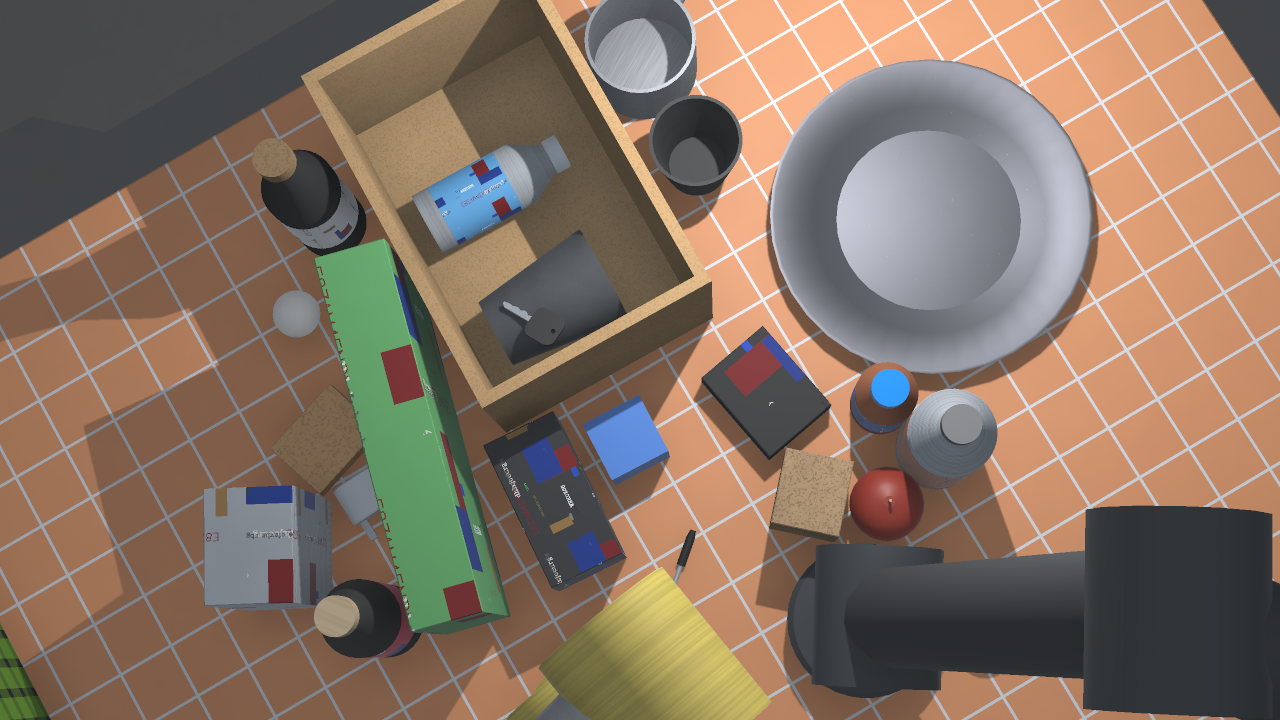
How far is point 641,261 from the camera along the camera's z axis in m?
1.691

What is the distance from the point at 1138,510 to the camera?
999 millimetres

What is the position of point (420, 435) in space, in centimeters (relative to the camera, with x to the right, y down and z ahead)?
(-16.4, 5.6, 148.5)

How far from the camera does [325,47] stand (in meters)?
2.683

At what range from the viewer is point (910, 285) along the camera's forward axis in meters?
1.677

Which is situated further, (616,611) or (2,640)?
(2,640)

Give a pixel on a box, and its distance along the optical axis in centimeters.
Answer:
(811, 495), 158.2 centimeters

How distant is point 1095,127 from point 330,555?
0.743 meters

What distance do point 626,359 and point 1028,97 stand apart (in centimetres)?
40.6

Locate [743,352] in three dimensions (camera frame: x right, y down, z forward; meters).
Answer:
(0.086, -0.006, 1.649)

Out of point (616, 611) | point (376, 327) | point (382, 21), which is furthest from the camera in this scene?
point (382, 21)

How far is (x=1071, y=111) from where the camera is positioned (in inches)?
66.82

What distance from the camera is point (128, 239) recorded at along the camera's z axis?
171.5cm

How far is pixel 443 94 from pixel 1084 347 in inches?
23.16

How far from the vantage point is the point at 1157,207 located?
1.682 metres

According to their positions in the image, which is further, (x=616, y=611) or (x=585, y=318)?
(x=585, y=318)

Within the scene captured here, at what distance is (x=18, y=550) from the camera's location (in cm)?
168.0

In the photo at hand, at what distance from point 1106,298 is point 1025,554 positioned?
8.94 inches
